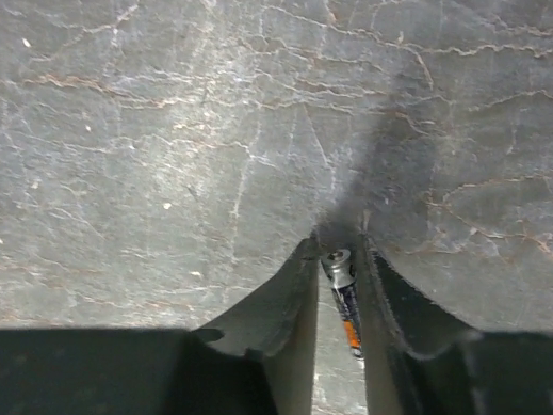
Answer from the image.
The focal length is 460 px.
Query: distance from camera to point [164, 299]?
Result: Its depth is about 17.3 centimetres.
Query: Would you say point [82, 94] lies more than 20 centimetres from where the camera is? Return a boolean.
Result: False
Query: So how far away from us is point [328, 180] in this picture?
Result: 14.5 centimetres.
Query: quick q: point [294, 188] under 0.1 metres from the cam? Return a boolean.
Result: False
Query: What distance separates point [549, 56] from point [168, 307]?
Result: Around 15.0 centimetres.
